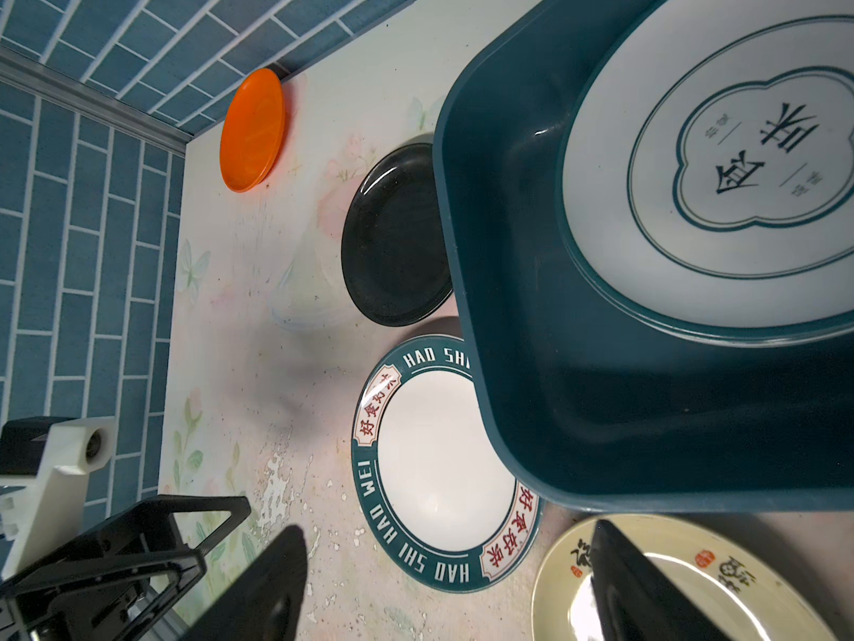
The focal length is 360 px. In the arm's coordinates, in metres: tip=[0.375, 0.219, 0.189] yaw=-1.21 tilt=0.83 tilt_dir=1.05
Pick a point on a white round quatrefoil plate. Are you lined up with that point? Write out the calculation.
White round quatrefoil plate: pixel (752, 166)
Spot straight below the gripper: (576, 456)
Offset right in the picture ~ 0.092 m
Offset up in the picture ~ 0.136 m
Picture right, in the arm's axes = (cos(yaw), sin(yaw)) = (cos(-1.21), sin(-1.21)) = (0.353, -0.936)
Picture up, in the arm's axes = (-sin(yaw), cos(yaw)) = (0.936, 0.353)
Move = offset right * picture right + offset up * picture up = 0.092 * (0.353, -0.936) + 0.136 * (0.936, 0.353) = (0.160, -0.038) m
Goal = tip + move = (0.375, 0.219) + (0.160, -0.038) = (0.535, 0.181) m
Distance to move = sqrt(0.160**2 + (-0.038)**2) = 0.164 m
Lined up (within 0.02 m)? 0.164 >= 0.02, so no
